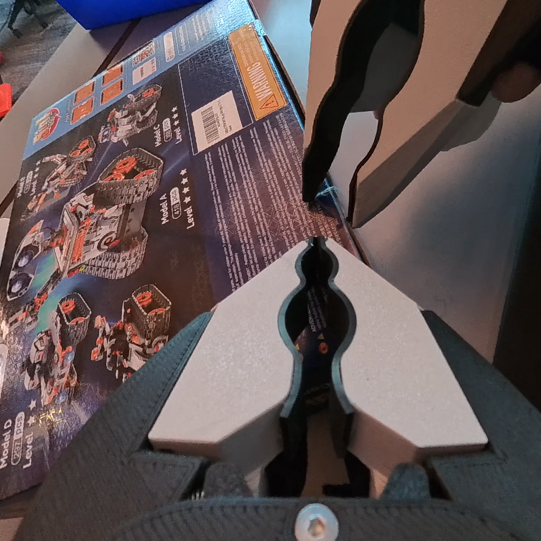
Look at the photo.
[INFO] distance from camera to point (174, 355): 8.5 centimetres
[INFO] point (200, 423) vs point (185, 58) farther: point (185, 58)
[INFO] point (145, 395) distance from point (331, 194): 11.8 centimetres
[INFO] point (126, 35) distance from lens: 51.7 centimetres
